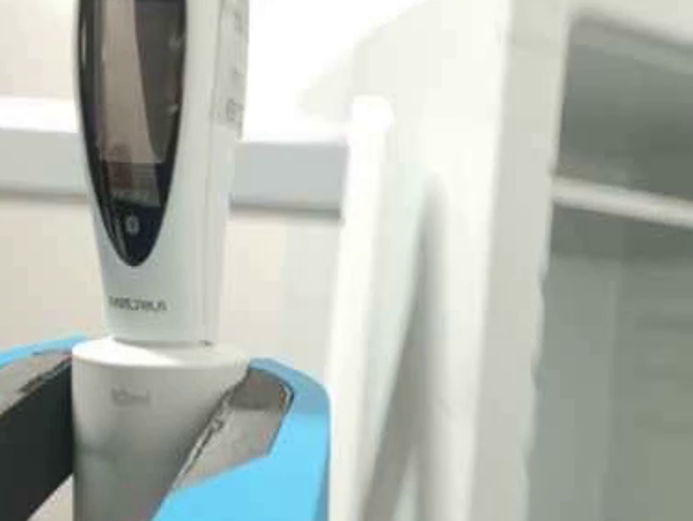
Could you tell me how far apart the surface at (115, 67) and the surface at (688, 56) really are, in m? The actual distance between the surface at (115, 67) and the surface at (688, 56) is close to 0.399m.
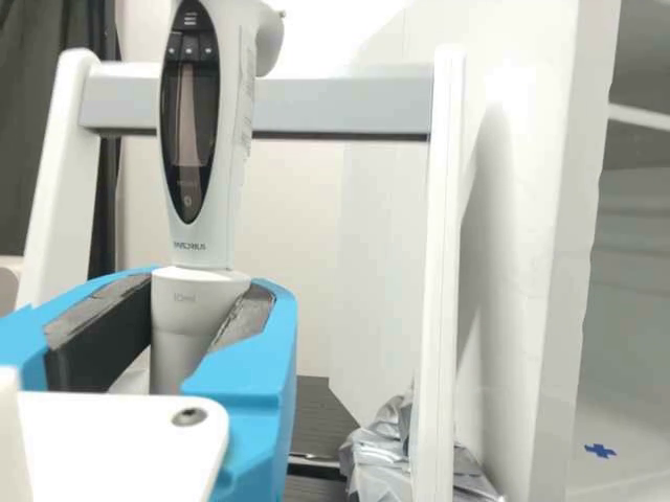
Could you tell me how far apart the surface at (603, 96) and the surface at (305, 50) really are, in m? The actual distance between the surface at (603, 96) and the surface at (305, 50) is close to 0.902m.
